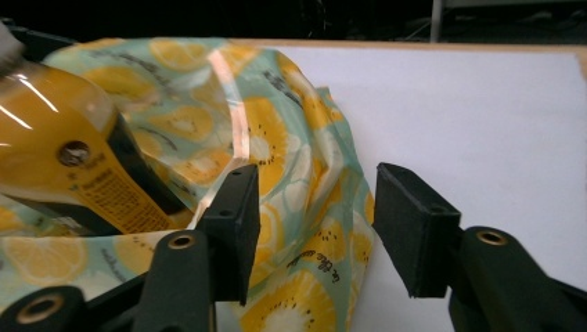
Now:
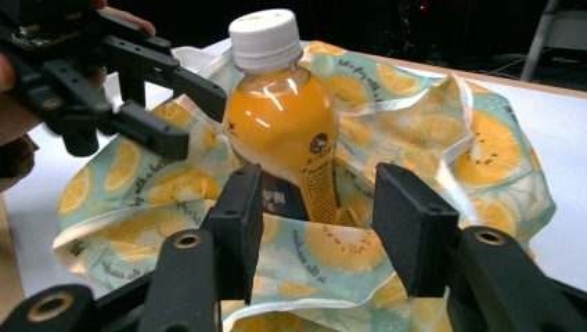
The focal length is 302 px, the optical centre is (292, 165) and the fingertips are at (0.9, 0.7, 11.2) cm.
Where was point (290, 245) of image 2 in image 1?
[104, 267]
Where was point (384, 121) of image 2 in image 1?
[206, 100]
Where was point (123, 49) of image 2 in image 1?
out of view
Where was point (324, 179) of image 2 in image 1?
[119, 189]
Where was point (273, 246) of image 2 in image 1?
[88, 272]
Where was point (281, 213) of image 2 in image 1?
[87, 238]
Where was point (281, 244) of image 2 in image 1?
[95, 267]
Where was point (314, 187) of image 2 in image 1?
[108, 201]
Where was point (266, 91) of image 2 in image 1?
out of view
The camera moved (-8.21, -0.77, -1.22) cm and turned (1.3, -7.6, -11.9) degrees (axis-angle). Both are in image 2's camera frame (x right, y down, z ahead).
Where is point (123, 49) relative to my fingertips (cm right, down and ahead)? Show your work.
Same point in image 1: out of view, so can't triangulate
Depth by eye ≈ 19.6 cm
Right of the camera ≈ -11.1 cm
Down from the camera ≈ -7.7 cm
Offset = (right, down, depth) - fingertips = (-11.1, -7.7, 19.6) - (0.9, 0.7, 11.2) = (-12.0, -8.4, 8.4) cm
Would the fingertips close on that exact spot? no
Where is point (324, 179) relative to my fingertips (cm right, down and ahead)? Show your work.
Same point in image 1: (119, 189)
Lens distortion: small
Corrected for the turn = (119, 189) rotated by (-1.3, 7.6, 11.9) degrees = (167, 164)
Disparity in x = 167 - 324 = -157 px
Pixels from centre = 167 - 292 = -125 px
Depth = (focal length · move right - pixels from centre · move ahead) / disparity = (302 · (-8.21) - (-125) · (-1.22)) / (-157) = (-2479.42 - 152.5) / (-157) = -2631.92 / (-157) = 16.8 cm
Right of the camera = (x - centre x) · depth / focal length = (324 - 292) · 16.8 / 302 = 1.8 cm
Down from the camera = (y - centre y) · depth / focal length = (179 - 165) · 16.8 / 302 = 0.8 cm
Offset = (right, down, depth) - fingertips = (1.8, 0.8, 16.8) - (0.9, 0.7, 11.2) = (0.9, 0.1, 5.6) cm
Would the fingertips close on that exact spot? no
